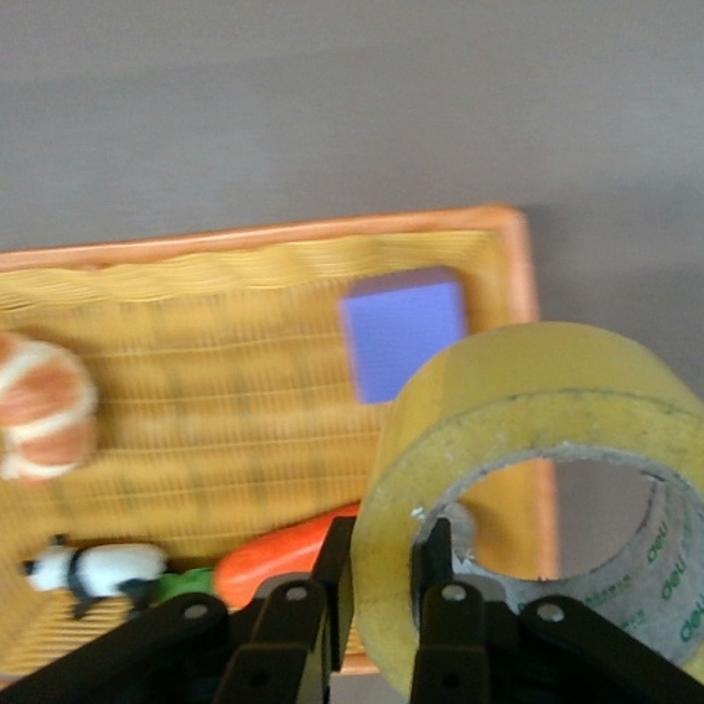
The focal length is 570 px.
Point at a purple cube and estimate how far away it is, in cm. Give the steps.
Pixel: (405, 330)
Opposite edges: (351, 346), (466, 322)
Size in the image = √((466 - 351)² + (346 - 322)²) = 117 px
Physical size ≈ 6.2 cm
Depth = focal length · physical size / size in the image = 570 · 6.2 / 117 = 30.2 cm
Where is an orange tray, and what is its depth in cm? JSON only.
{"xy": [244, 235], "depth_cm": 29.3}
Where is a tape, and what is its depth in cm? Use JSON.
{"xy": [581, 484], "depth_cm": 40.5}
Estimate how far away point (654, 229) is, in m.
0.358
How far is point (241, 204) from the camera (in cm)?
35.0
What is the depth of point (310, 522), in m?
0.391
